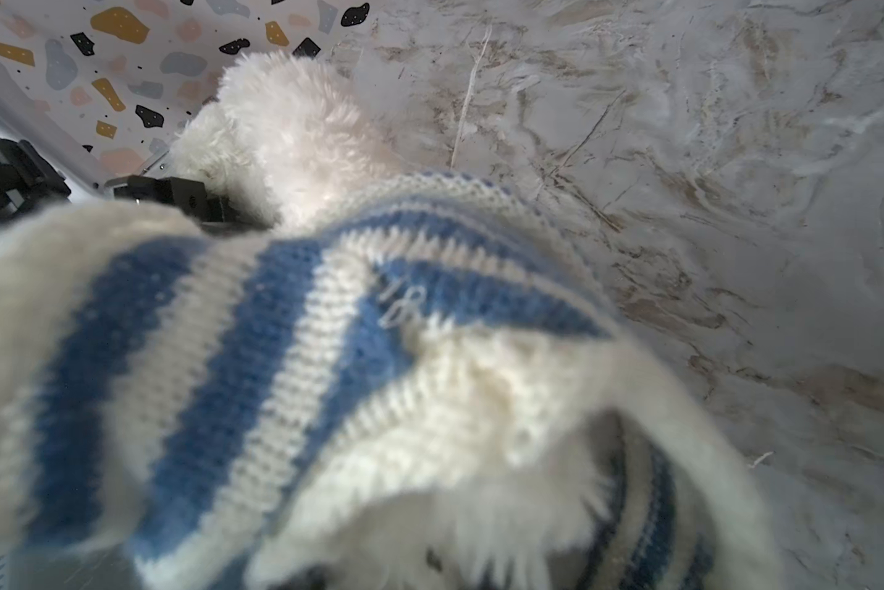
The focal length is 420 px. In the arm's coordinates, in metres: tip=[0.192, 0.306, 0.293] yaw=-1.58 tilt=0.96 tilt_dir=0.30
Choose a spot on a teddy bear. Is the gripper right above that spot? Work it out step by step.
Teddy bear: at (301, 130)
Going straight down, the gripper lands at: (525, 488)
Offset right in the picture ≈ -0.038 m
Offset up in the picture ≈ 0.124 m
Picture right, in the arm's axes = (cos(yaw), sin(yaw)) = (cos(-1.58), sin(-1.58)) = (-0.009, -1.000)
Picture up, in the arm's axes = (-sin(yaw), cos(yaw)) = (1.000, -0.009)
Move = offset right × picture right + offset up × picture up = -0.038 × (-0.009, -1.000) + 0.124 × (1.000, -0.009) = (0.124, 0.037) m
Target = tip + move = (0.192, 0.306) + (0.124, 0.037) = (0.316, 0.343) m
Length of the move = √(0.124² + 0.037²) = 0.129 m
Lined up (within 0.02 m)? 0.129 ≥ 0.02, so no
